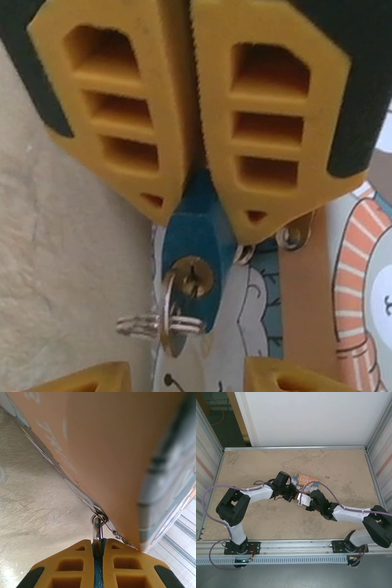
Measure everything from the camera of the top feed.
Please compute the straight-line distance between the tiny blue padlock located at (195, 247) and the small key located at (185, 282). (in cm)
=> 0.7 cm
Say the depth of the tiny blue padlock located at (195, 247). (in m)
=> 0.097 m
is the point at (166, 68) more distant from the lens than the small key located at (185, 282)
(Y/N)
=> N
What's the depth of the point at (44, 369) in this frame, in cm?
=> 15.0 cm
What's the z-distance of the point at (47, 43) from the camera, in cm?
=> 7.5 cm
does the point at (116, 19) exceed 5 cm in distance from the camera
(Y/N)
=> Y
